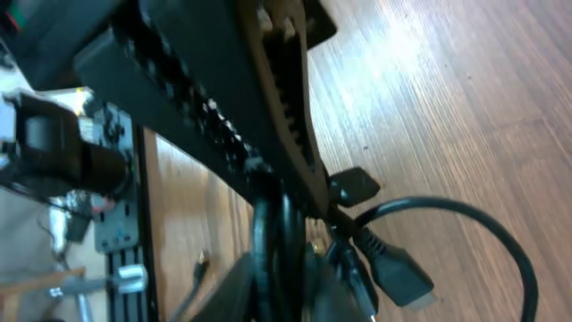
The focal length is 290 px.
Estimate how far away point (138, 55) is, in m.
0.070
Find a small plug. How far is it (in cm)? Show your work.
Pixel: (402, 278)
Edges: (377, 284), (409, 255)
Span in the image = sqrt((409 - 377)^2 + (284 - 255)^2) = 43 px
Actual span ≈ 1.9 cm
Distance from the camera = focal length * actual span / span in the image = 290 * 1.9 / 43 = 12.8 cm
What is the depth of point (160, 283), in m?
0.355
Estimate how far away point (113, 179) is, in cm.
35.2
